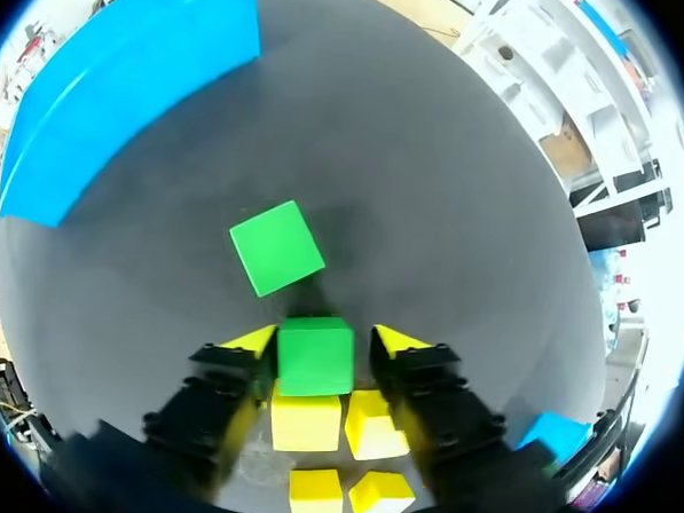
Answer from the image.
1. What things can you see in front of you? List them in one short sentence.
I can see green and yellow blocks, blue objects, a grey tabletop, white shelving and my gripper's fingers.
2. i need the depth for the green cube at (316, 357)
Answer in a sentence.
Measured from the camera, the green cube at (316, 357) is 88 mm away.
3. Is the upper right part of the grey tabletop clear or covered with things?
The upper right part of the grey tabletop is clear.
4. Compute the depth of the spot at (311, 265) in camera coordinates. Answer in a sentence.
Along the camera's viewing axis, the spot at (311, 265) is 90 mm out.
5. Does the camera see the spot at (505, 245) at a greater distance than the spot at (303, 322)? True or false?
true
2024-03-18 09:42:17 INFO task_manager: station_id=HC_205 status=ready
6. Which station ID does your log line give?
HC_205
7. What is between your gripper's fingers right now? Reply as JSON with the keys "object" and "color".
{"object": "cube", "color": "green"}
